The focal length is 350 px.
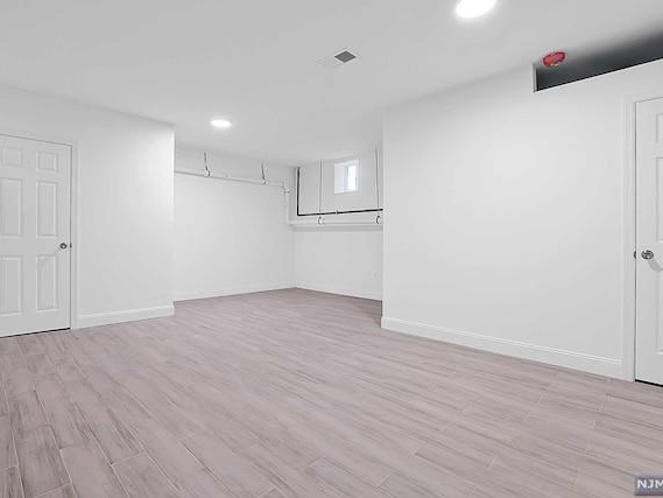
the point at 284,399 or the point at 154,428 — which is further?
the point at 284,399

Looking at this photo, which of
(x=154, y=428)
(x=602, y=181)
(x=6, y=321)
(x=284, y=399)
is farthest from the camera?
(x=6, y=321)

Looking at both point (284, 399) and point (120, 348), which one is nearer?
point (284, 399)

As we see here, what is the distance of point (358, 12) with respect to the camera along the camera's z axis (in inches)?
94.7

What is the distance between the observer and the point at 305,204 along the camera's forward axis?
7552 millimetres

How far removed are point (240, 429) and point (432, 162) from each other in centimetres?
314

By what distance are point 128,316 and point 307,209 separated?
13.7 ft

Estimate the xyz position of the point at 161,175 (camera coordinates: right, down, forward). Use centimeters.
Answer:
(-232, -100, 462)

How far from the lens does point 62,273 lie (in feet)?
12.6

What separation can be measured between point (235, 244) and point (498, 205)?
4.87 m

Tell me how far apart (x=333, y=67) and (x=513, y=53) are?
151 centimetres

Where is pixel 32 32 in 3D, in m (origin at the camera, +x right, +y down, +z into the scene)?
(-2.29, -1.66, 2.55)

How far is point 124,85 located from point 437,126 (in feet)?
10.8

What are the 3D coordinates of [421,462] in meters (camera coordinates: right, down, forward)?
(0.42, 1.01, 1.66)

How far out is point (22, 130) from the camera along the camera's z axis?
3563mm

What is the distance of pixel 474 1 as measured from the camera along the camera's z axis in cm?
233

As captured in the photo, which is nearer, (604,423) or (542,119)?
(604,423)

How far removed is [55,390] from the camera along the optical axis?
231 cm

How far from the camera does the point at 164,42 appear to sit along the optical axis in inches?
108

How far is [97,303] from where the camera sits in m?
4.08

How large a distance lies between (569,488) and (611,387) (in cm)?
149

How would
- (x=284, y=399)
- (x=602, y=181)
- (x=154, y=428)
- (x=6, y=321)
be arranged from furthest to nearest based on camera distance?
(x=6, y=321) → (x=602, y=181) → (x=284, y=399) → (x=154, y=428)

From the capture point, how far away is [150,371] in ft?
8.85
